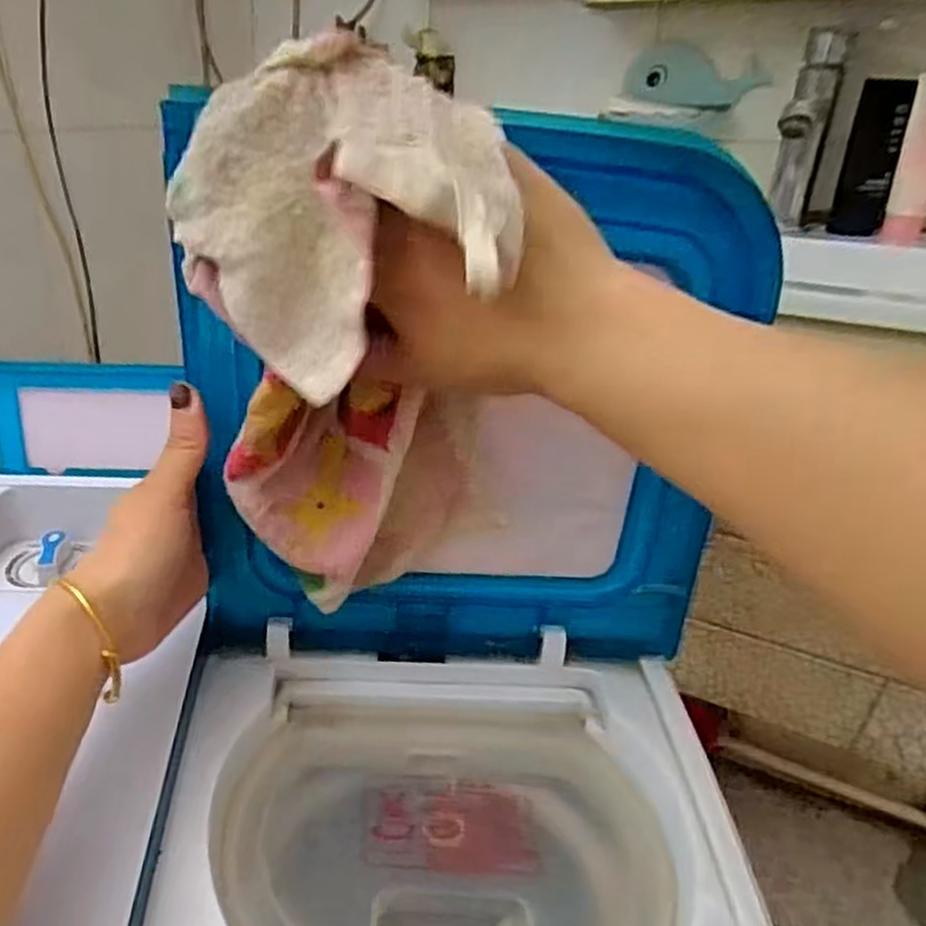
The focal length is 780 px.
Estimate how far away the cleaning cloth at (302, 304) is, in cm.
34.0
